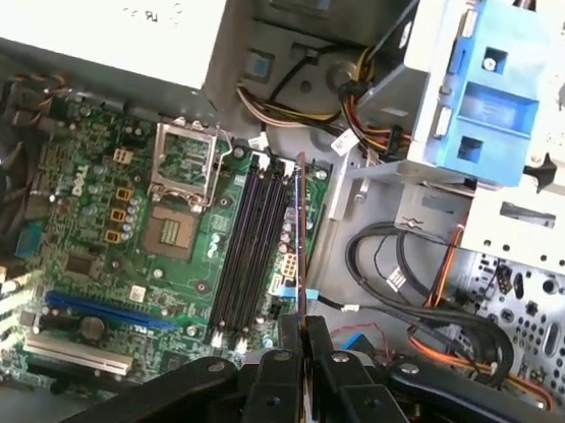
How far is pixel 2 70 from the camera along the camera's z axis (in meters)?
0.252

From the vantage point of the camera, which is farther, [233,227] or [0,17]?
[233,227]

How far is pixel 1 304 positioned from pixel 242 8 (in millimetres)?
311

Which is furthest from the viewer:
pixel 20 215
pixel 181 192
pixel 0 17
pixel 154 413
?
pixel 181 192

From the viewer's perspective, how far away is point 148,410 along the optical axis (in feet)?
0.285

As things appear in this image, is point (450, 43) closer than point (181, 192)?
Yes

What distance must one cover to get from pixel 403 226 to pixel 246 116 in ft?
0.524

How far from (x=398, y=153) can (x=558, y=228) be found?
0.476 feet

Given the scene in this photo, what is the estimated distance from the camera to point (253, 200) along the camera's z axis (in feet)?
1.102

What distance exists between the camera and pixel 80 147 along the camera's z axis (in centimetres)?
32.5

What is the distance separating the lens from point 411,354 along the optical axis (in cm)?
36.2

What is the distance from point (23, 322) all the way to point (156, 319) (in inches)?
4.47

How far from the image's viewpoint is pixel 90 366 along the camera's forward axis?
333mm

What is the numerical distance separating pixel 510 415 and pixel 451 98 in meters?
0.151

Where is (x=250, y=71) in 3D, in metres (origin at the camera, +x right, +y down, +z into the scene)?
(-0.027, -0.121, 0.344)

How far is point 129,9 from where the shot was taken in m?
0.190

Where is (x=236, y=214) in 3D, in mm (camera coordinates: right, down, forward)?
(-39, 2, 341)

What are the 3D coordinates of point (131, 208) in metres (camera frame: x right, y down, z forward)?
(-0.125, -0.002, 0.329)

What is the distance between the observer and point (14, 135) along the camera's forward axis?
250mm

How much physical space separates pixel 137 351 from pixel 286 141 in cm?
22.2

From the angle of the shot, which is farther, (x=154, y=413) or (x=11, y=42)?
(x=11, y=42)

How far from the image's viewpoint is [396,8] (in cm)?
24.1

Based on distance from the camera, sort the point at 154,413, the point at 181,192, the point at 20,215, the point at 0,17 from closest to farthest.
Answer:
the point at 154,413
the point at 0,17
the point at 20,215
the point at 181,192
